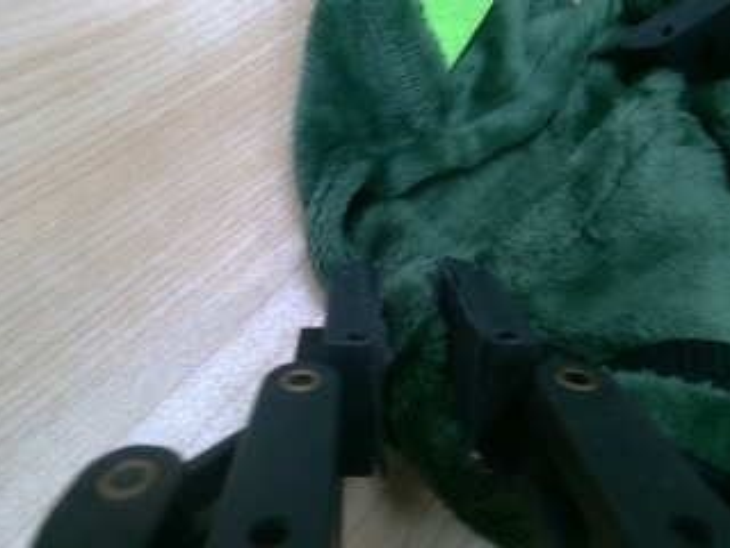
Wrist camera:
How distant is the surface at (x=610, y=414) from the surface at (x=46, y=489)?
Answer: The surface at (x=610, y=414) lies at a distance from the surface at (x=46, y=489) of about 10.1 centimetres.
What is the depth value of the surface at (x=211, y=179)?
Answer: Judging by eye, the surface at (x=211, y=179) is 12.0 centimetres from the camera.
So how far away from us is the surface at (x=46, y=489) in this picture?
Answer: Seen from the camera, the surface at (x=46, y=489) lies at a depth of 9.4 centimetres.
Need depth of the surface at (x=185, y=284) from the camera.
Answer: The distance between the lens and the surface at (x=185, y=284) is 11.1 centimetres.
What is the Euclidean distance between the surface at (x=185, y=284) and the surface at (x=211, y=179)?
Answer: In the real scene, the surface at (x=185, y=284) and the surface at (x=211, y=179) are separated by 2.7 centimetres, point to point.
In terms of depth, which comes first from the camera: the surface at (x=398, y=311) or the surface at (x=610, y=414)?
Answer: Between the surface at (x=398, y=311) and the surface at (x=610, y=414), the lens is nearest to the surface at (x=610, y=414).
